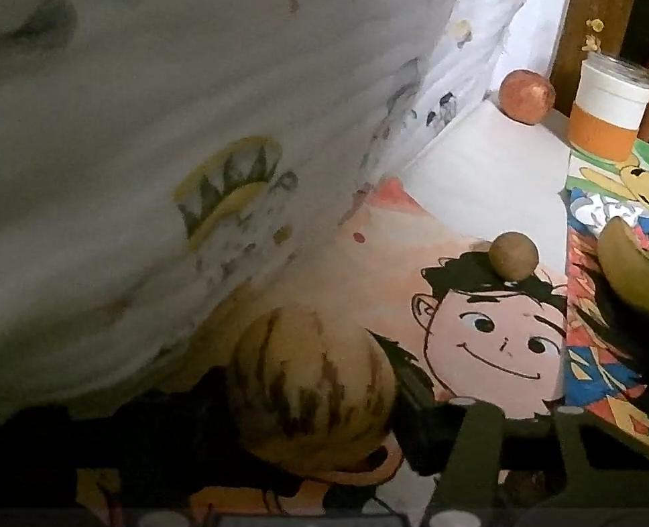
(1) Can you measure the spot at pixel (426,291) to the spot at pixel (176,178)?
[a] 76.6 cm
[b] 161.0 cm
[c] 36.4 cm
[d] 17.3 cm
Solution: [d] 17.3 cm
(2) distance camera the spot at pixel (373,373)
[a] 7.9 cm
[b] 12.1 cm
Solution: [b] 12.1 cm
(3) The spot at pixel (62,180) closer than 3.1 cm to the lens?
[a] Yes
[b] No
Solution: [b] No
